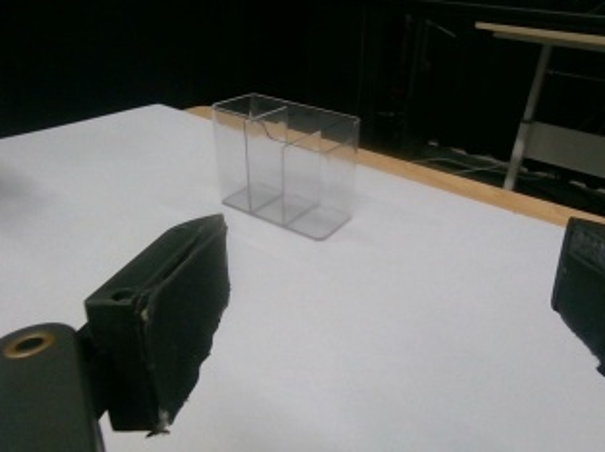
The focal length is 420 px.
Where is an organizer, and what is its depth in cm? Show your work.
Position in the image: (273, 167)
Edges: (278, 222), (287, 100)
Size in the image = √((287 - 278)² + (222 - 100)²) = 122 px
Real size ≈ 11.7 cm
Distance from the camera = focal length × real size / size in the image = 420 × 11.7 / 122 = 40.3 cm
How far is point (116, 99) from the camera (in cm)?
106.4
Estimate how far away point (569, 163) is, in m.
1.589
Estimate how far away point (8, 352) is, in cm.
5.7
